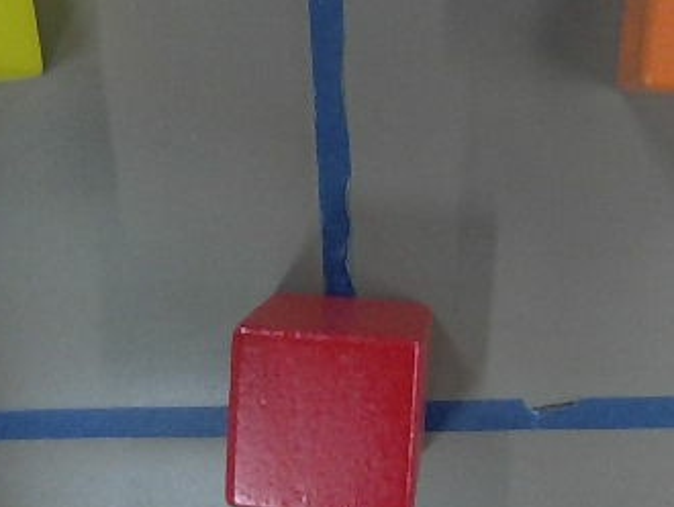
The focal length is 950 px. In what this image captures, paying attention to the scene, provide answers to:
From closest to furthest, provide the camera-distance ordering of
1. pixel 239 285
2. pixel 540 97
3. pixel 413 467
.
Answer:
pixel 413 467
pixel 540 97
pixel 239 285

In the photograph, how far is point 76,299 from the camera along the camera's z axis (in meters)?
0.30

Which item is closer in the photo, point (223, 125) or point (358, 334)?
point (358, 334)

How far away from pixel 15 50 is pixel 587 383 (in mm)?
190

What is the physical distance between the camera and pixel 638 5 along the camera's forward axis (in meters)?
0.24

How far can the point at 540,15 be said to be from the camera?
0.27 m

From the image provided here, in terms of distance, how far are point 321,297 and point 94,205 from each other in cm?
7.5

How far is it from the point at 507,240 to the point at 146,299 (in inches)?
4.44

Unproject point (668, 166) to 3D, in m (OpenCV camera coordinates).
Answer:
(0.095, -0.025, 0.266)

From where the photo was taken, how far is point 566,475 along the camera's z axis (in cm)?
28.5

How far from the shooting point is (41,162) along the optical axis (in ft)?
0.97

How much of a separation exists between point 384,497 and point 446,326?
6.2 centimetres

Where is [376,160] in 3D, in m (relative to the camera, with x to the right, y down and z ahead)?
(0.012, -0.027, 0.281)

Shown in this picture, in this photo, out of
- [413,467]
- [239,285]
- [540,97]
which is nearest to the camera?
[413,467]

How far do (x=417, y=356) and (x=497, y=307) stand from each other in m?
0.05

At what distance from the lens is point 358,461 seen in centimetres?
24.2

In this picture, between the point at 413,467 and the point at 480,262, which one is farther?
the point at 480,262

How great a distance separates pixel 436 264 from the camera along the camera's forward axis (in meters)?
0.28

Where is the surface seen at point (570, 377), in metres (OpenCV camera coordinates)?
(0.070, 0.037, 0.280)

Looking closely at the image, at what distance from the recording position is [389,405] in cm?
23.9

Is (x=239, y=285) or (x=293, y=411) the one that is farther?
(x=239, y=285)

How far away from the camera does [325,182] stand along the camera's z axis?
0.28 m

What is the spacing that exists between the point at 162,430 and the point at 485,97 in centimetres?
14.4
